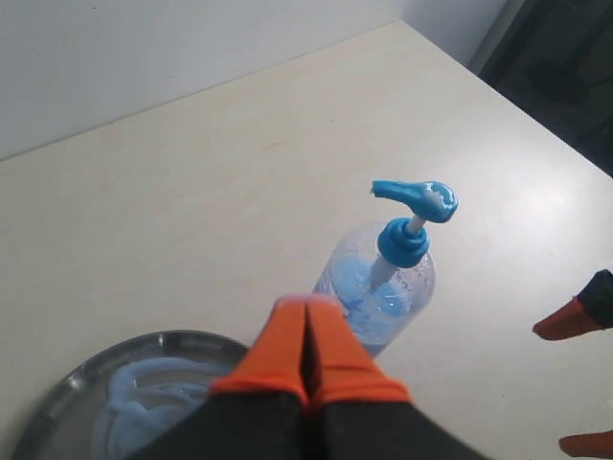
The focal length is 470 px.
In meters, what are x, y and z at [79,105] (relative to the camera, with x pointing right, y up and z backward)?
(-0.270, 0.123, -0.572)

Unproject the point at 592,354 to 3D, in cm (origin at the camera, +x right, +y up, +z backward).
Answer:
(34.8, -17.6, -57.6)

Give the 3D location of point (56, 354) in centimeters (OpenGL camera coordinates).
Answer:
(-22.9, -13.5, -44.1)

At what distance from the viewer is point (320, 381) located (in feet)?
0.285

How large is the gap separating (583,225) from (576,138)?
1448 millimetres

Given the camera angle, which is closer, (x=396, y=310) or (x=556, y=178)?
(x=396, y=310)

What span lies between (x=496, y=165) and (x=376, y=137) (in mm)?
197

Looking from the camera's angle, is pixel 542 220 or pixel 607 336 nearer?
pixel 607 336

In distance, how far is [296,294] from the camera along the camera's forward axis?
531mm

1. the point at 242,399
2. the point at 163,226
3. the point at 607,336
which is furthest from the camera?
the point at 607,336

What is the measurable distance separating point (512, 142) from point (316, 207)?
0.392m

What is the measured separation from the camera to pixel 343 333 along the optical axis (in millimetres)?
98

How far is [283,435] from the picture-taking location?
6.3 centimetres

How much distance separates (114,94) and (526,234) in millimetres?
584

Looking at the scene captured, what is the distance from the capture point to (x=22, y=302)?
46.3 cm

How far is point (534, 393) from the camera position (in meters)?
0.528

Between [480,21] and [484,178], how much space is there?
70.1cm

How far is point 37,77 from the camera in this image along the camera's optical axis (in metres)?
0.508

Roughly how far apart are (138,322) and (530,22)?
1.753 metres

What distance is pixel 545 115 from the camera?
200.3 centimetres

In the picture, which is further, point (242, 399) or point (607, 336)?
point (607, 336)

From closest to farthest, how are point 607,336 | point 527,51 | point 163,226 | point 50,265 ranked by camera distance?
point 50,265 < point 163,226 < point 607,336 < point 527,51

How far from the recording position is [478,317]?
569mm
